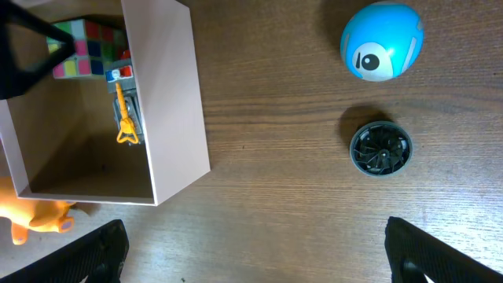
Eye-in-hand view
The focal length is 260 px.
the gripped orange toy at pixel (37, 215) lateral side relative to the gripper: left
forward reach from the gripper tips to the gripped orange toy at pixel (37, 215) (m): 0.196
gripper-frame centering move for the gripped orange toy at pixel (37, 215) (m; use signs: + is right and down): (-0.290, 0.165)
